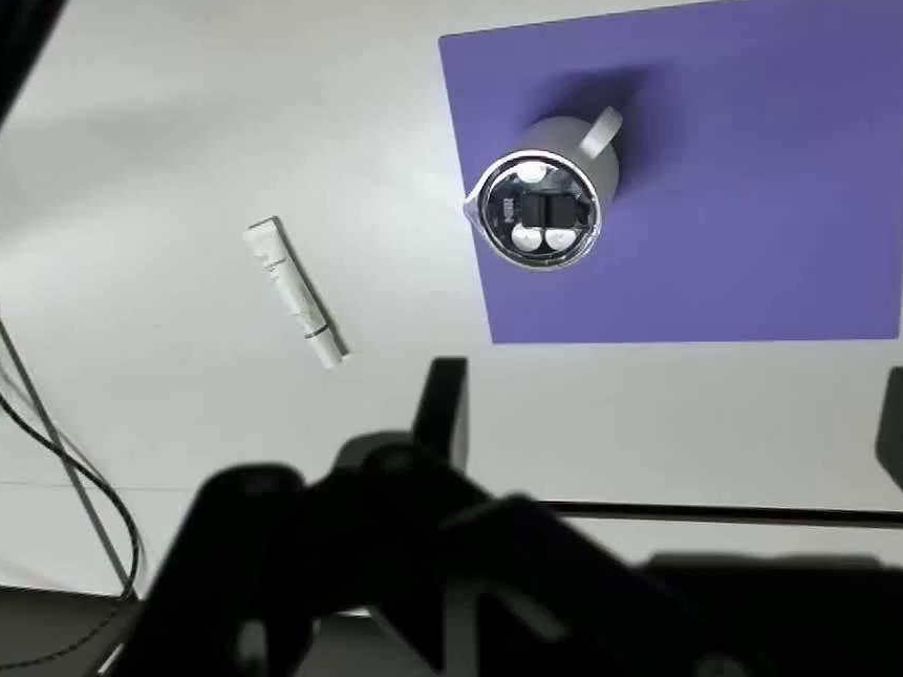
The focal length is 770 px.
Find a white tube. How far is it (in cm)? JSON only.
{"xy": [266, 239], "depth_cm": 67.7}
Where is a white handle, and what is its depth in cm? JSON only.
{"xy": [607, 124], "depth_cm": 50.3}
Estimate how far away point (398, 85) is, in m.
0.599
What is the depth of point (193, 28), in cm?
61.3
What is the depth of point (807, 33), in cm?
52.1
